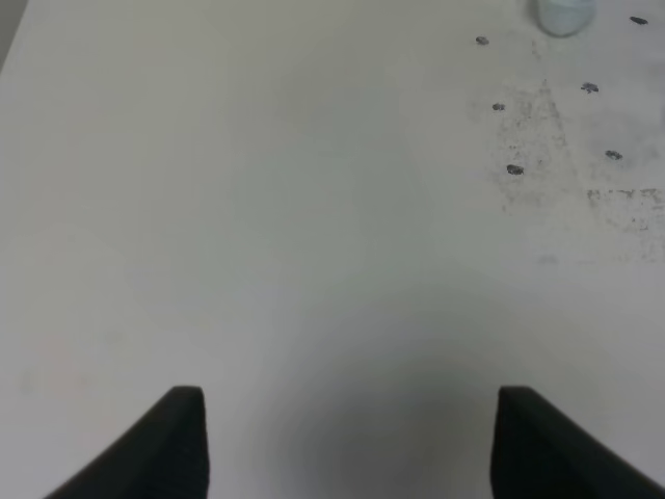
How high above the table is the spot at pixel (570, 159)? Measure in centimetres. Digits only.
0.0
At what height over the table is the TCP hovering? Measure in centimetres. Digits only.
23.2
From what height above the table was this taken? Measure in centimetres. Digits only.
35.2
